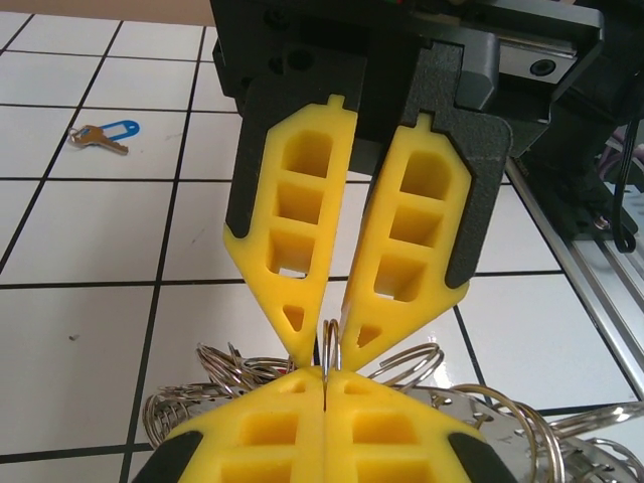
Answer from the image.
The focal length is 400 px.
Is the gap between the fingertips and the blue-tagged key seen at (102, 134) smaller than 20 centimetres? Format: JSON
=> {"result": false}
